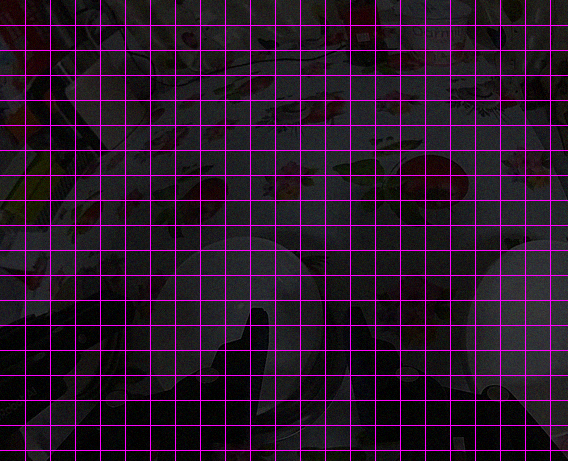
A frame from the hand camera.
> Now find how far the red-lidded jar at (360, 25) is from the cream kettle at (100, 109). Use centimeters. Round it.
46
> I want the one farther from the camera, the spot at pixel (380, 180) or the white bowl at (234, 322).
spot at pixel (380, 180)
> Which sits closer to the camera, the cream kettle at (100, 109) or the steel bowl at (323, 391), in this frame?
steel bowl
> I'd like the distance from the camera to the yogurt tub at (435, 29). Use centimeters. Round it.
30
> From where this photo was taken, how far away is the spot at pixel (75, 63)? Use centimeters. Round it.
40
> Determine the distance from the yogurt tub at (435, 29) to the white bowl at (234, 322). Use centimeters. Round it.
41
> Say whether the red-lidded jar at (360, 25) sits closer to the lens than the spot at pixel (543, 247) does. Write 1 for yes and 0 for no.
0
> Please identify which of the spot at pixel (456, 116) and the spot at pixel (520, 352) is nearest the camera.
spot at pixel (520, 352)
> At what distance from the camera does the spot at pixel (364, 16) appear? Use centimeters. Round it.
33
